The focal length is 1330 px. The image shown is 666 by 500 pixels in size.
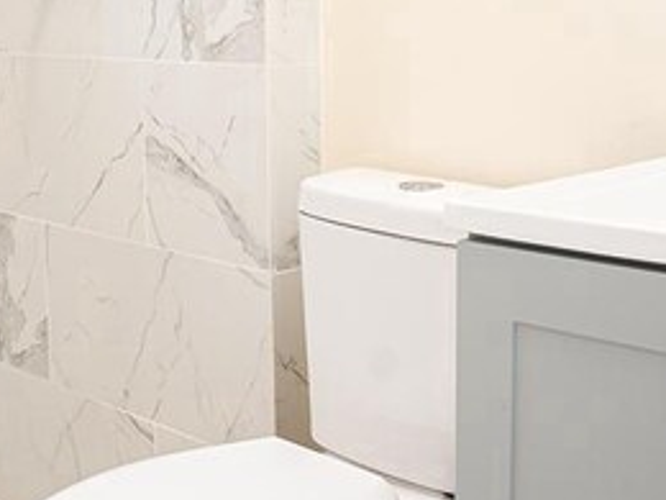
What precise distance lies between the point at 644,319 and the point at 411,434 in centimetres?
60

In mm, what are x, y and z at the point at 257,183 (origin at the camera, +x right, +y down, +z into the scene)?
(-113, -100, 1988)

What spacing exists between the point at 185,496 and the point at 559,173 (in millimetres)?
643

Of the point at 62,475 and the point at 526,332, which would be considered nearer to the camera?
the point at 526,332

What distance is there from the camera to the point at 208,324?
2112 millimetres

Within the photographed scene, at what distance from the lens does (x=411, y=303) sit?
5.54ft

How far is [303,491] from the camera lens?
164 cm

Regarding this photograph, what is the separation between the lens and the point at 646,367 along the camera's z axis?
1187 mm

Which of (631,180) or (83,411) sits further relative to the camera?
(83,411)

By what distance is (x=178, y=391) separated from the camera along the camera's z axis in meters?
2.19

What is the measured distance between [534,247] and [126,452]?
4.08ft

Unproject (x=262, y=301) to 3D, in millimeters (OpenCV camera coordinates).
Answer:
(-107, 76, 2014)

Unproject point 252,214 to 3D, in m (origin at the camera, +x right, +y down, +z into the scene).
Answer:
(-0.12, -0.05, 2.00)

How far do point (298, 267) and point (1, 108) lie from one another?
780 millimetres

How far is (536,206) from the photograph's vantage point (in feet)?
4.21

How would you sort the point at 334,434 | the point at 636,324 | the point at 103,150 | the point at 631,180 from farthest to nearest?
the point at 103,150
the point at 334,434
the point at 631,180
the point at 636,324

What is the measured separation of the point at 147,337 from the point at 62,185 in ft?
1.11

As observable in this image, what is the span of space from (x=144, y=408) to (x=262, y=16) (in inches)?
28.2

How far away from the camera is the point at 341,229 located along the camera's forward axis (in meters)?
1.76

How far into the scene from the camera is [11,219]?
8.22 ft

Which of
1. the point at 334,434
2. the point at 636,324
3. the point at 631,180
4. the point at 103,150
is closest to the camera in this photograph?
the point at 636,324

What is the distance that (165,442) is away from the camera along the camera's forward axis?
2226 millimetres

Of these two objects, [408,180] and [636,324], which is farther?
[408,180]
